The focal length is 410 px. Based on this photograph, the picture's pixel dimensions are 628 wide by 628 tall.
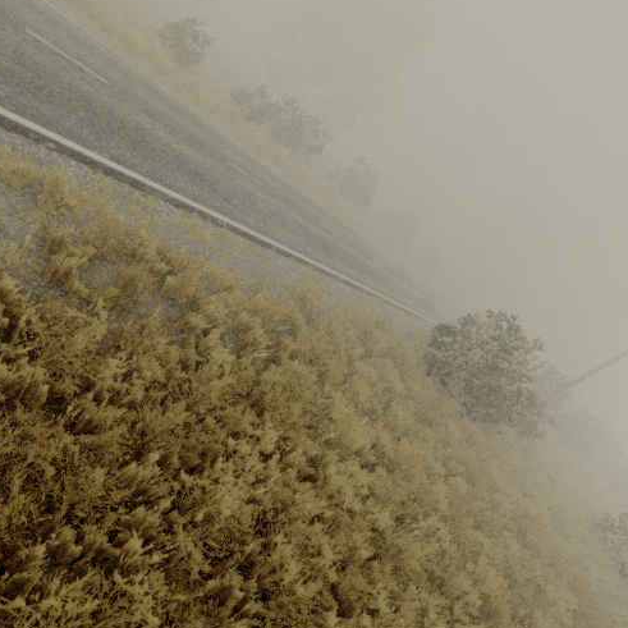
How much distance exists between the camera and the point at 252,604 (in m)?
3.71

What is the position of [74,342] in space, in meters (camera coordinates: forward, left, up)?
(3.66, 2.22, -0.26)

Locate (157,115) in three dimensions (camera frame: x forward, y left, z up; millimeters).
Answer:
(10452, 4123, 5216)

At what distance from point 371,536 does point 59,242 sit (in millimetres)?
5654

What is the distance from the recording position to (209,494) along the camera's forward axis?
12.6ft

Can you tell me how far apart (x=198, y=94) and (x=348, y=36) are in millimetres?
31876

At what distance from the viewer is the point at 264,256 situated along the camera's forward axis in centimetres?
1030

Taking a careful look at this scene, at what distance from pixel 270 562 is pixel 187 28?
2095 centimetres

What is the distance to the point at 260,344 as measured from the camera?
684cm

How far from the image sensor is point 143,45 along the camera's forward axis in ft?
48.4

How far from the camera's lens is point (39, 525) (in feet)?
10.0

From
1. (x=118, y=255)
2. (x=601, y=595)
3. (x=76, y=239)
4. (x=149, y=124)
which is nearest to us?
(x=76, y=239)

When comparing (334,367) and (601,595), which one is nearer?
(334,367)

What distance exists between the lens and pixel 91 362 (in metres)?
4.19

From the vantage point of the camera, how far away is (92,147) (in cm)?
687

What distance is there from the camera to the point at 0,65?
6212 millimetres

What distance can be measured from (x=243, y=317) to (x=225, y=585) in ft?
12.9

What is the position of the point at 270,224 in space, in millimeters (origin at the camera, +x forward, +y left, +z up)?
(11898, 1309, 2635)

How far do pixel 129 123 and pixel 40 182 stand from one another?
3.99 meters

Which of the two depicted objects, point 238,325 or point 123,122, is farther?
point 123,122

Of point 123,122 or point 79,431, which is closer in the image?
point 79,431

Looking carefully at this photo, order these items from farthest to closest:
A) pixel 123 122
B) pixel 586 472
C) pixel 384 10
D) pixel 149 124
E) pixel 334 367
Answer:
pixel 384 10 > pixel 586 472 > pixel 149 124 > pixel 123 122 > pixel 334 367
